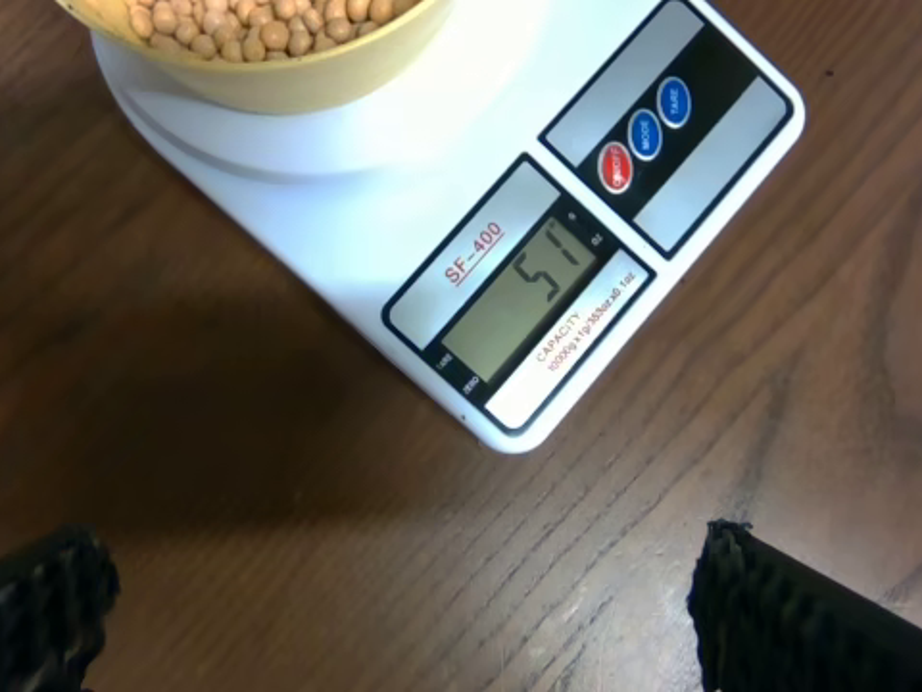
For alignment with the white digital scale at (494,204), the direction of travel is right.
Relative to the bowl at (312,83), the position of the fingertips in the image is lower.
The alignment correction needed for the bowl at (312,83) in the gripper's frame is 0.9 in left and 2.5 in up.
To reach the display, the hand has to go right.
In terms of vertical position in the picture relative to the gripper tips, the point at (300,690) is further down.
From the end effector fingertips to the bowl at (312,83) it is 4.3 in.
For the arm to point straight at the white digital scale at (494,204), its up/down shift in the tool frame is 1.1 in up.
